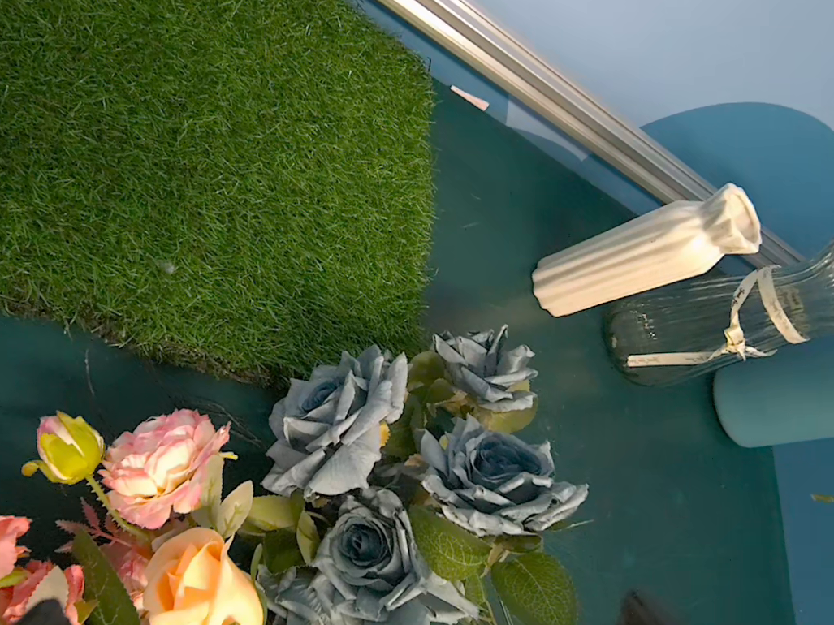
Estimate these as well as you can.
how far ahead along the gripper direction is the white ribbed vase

around 13.2 inches

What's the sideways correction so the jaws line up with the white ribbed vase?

10.1 inches right

